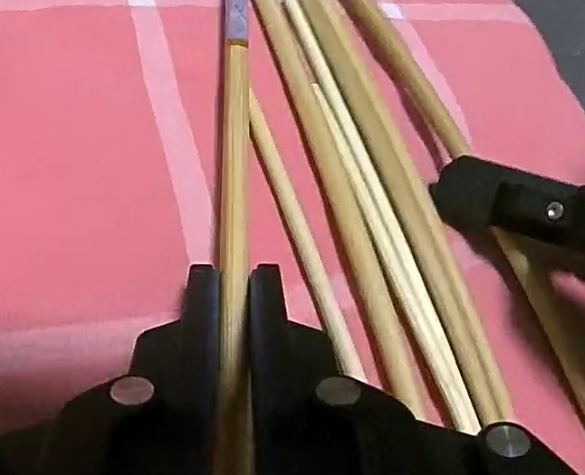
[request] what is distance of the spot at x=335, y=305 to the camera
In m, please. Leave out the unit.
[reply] 0.140
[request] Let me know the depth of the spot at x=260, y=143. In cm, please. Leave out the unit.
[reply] 15.4
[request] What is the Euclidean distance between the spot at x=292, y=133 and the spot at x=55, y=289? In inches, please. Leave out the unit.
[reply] 3.2
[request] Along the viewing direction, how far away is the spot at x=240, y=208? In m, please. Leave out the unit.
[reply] 0.138
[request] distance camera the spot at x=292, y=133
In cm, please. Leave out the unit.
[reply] 16.2
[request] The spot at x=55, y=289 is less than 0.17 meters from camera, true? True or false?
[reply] true
